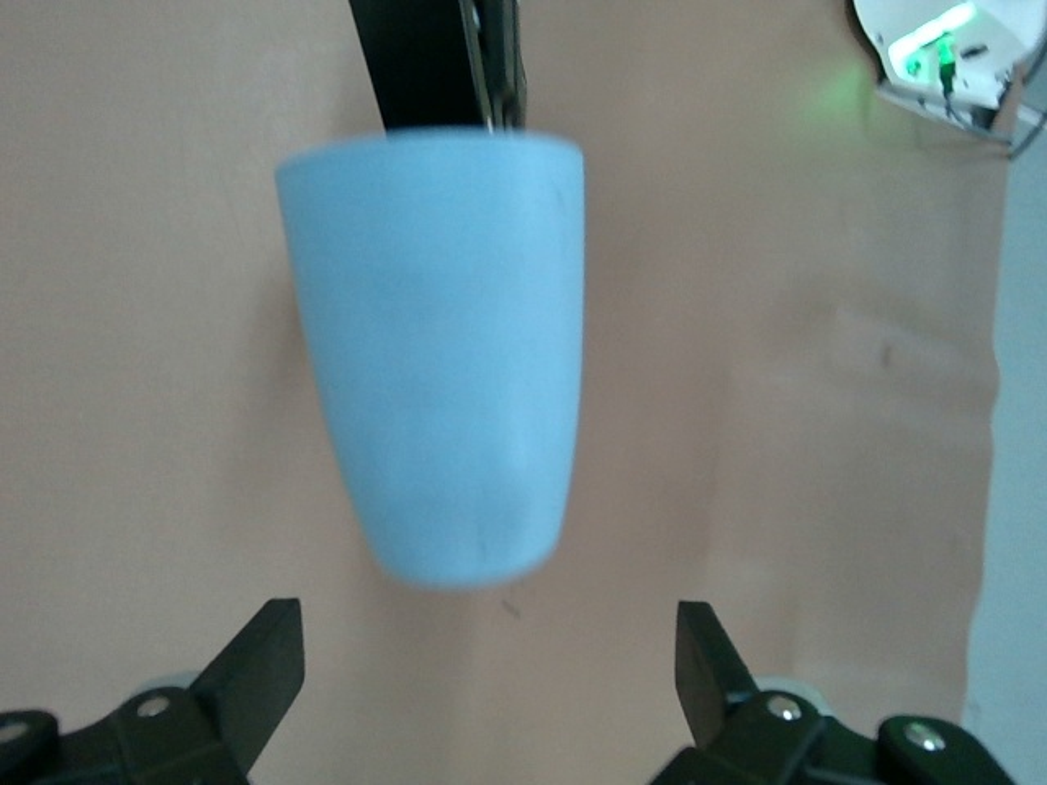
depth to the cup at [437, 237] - 5.3 inches.
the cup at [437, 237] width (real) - 2.8 inches.
